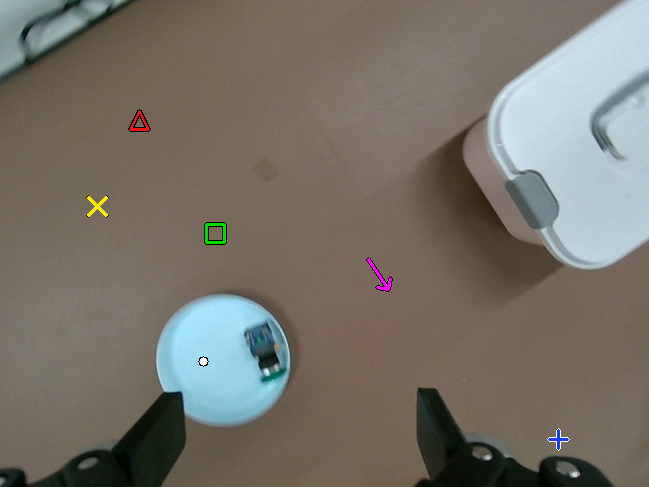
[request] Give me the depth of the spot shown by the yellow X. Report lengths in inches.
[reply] 21.5
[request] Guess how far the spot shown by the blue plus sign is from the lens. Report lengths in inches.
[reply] 24.5
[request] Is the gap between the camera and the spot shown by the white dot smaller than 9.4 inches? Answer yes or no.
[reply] no
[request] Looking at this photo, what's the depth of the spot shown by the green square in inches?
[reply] 22.1
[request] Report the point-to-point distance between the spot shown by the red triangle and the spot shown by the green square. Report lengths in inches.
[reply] 7.4
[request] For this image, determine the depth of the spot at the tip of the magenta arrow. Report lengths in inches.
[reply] 23.1
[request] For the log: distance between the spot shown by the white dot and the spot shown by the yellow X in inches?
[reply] 10.5
